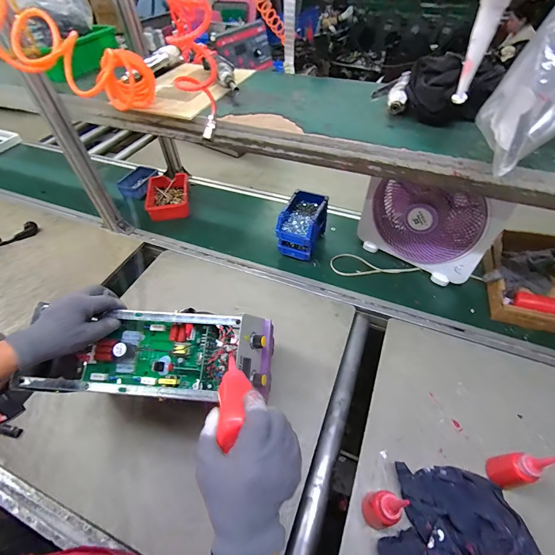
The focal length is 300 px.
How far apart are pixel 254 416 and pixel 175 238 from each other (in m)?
0.798

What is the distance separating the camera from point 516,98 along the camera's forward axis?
0.335 m

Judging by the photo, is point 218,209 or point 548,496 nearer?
point 548,496

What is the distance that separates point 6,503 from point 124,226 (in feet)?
2.315

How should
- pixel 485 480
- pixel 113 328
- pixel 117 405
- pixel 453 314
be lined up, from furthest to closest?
1. pixel 453 314
2. pixel 117 405
3. pixel 485 480
4. pixel 113 328

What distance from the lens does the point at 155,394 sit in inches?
17.18

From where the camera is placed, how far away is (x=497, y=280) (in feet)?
2.419

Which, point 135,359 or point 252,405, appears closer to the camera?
point 252,405

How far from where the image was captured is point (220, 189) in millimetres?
1134

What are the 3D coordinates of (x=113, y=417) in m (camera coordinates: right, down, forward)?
(-0.341, 0.292, 0.629)

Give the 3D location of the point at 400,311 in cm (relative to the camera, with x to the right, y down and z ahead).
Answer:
(31.6, 8.8, 76.6)

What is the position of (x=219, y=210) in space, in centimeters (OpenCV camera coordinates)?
(-20.4, -23.8, 106.9)

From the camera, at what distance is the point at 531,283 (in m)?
0.736

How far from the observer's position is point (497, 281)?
2.414 feet

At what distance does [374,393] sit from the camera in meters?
0.630

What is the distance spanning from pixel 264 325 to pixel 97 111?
0.628 metres

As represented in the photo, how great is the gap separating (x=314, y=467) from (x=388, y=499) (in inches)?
6.50

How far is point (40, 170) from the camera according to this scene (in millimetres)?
1238

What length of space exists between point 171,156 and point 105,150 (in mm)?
553

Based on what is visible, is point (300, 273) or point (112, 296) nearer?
point (112, 296)

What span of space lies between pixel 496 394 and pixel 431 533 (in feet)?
1.019

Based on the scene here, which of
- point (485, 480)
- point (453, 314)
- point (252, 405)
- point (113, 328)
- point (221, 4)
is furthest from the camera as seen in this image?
point (221, 4)

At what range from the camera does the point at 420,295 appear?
2.615 feet
